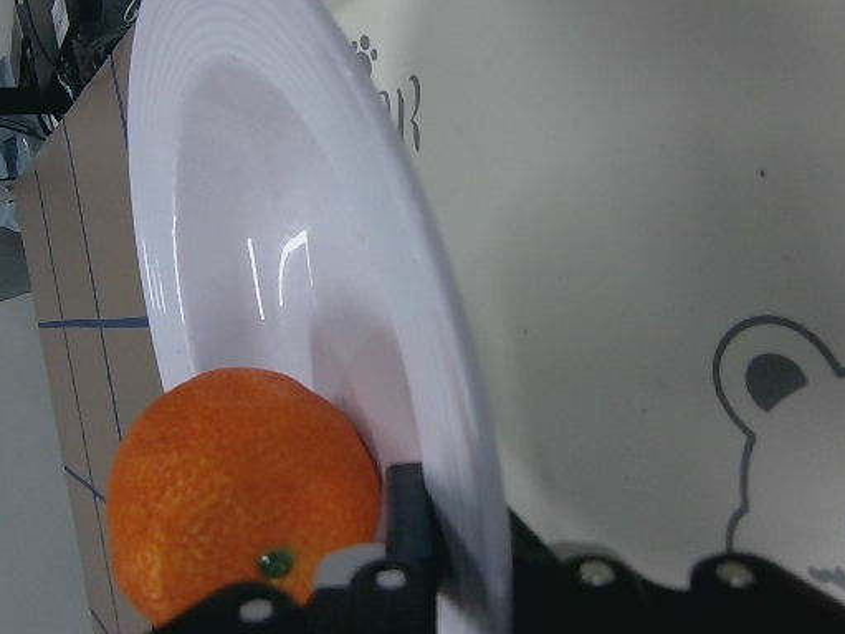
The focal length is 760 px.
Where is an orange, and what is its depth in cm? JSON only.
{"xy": [245, 477], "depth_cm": 17.6}
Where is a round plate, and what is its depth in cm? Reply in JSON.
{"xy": [290, 252], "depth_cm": 23.4}
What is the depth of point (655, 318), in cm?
22.4
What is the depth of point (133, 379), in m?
0.763
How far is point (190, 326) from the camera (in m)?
0.263
